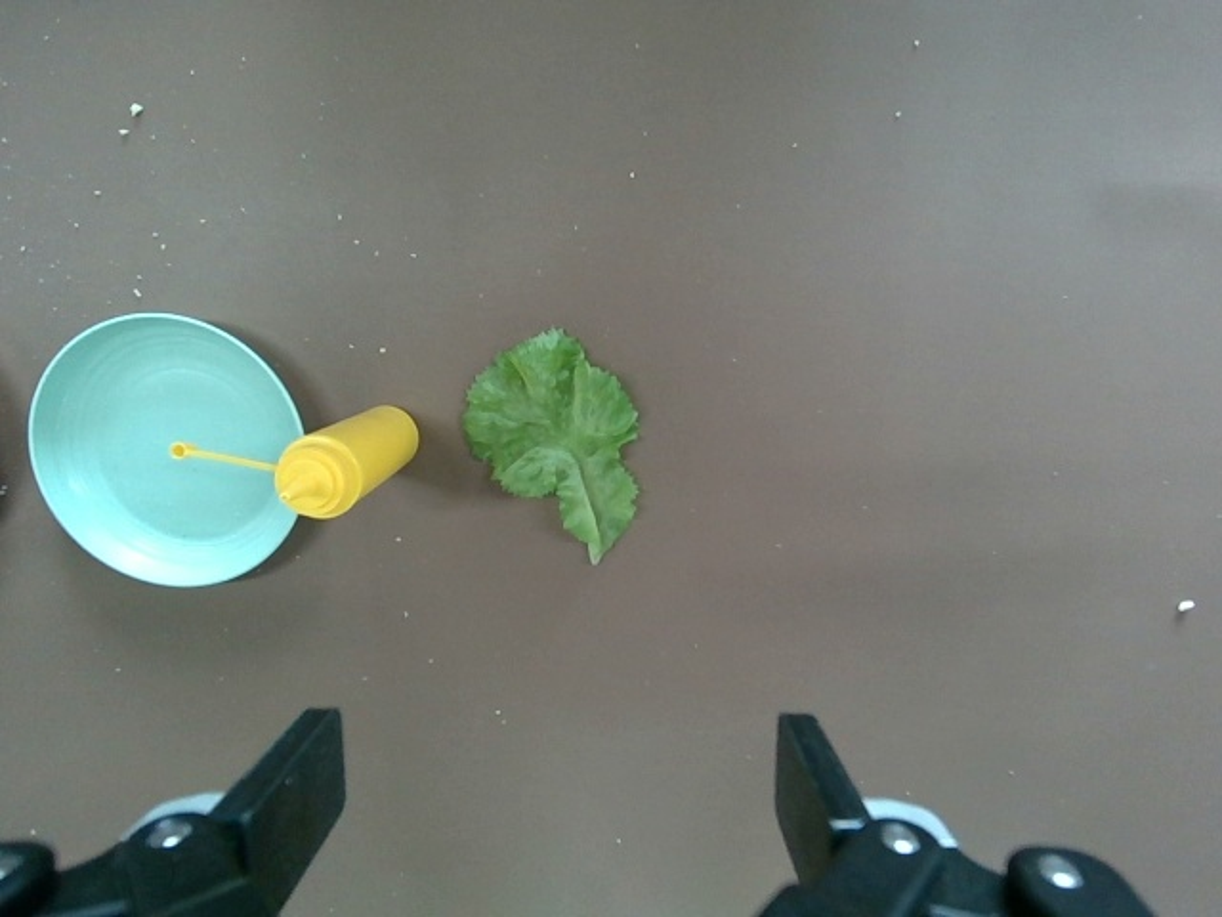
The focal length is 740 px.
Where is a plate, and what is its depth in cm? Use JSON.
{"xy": [142, 383], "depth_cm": 53.2}
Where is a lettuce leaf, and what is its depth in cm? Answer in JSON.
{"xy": [548, 419], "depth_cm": 53.4}
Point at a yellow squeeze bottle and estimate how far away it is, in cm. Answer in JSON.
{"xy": [333, 467], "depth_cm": 39.9}
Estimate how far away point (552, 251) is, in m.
0.521
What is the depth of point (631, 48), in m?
0.495
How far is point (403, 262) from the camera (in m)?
0.522
